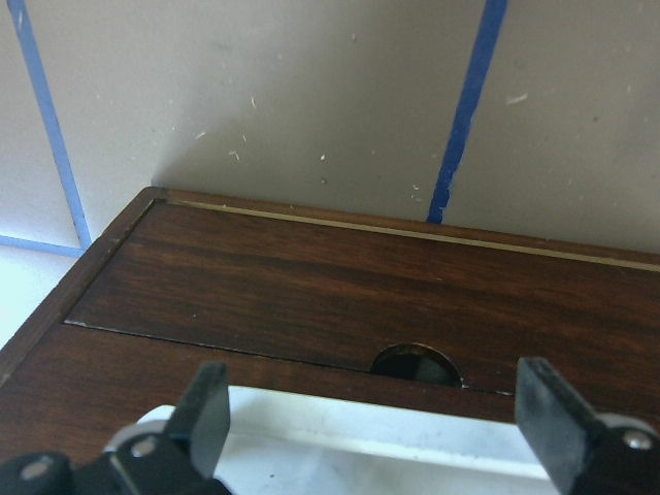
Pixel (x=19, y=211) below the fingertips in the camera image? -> no
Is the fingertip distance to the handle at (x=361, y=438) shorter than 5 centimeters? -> yes
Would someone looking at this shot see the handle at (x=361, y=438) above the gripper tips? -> no
